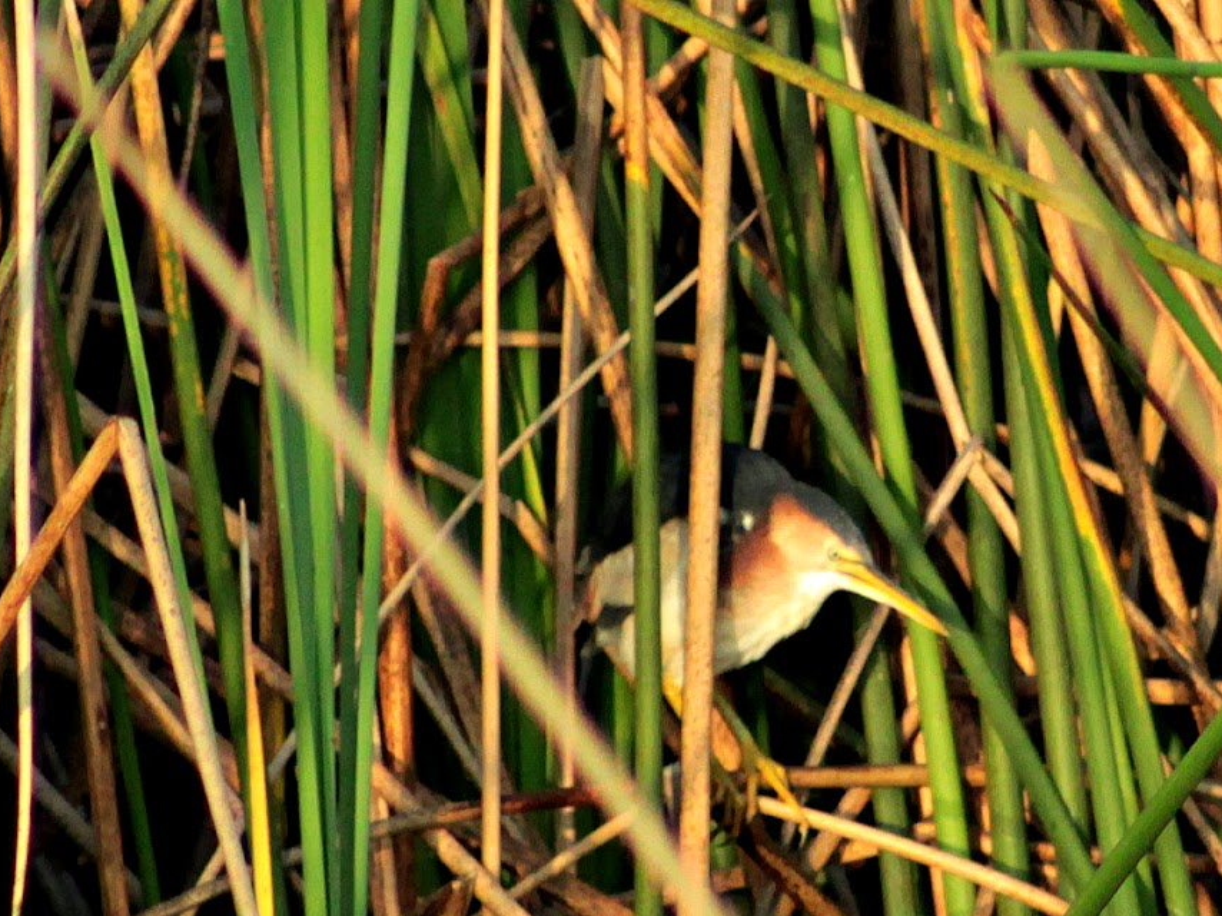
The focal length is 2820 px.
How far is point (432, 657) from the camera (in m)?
0.968
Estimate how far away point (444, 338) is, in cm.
95.4
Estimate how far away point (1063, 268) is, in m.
0.930
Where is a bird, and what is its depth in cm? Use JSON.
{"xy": [751, 574], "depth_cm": 99.4}
